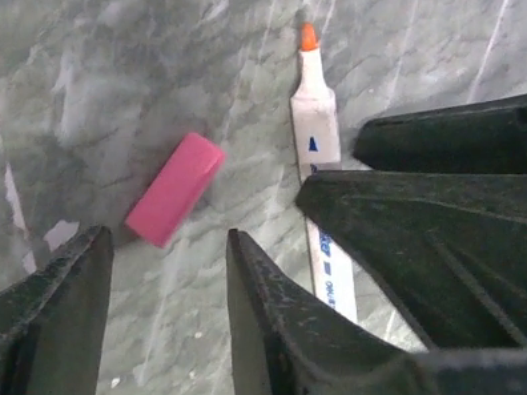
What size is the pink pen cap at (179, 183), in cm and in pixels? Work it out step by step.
Actual span: about 3.1 cm
Edge pixels: (142, 237), (209, 140)
Span in pixels = sqrt((209 - 142)^2 + (237 - 140)^2) = 118 px
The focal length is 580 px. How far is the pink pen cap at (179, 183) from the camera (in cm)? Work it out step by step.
Distance from the camera = focal length * actual span / span in pixels = 580 * 3.1 / 118 = 15.2 cm
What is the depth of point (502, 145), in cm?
14.9
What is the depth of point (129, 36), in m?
0.14
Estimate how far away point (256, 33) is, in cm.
15.4
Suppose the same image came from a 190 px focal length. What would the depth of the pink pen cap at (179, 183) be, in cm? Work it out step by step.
Distance from the camera = focal length * actual span / span in pixels = 190 * 3.1 / 118 = 5.0 cm
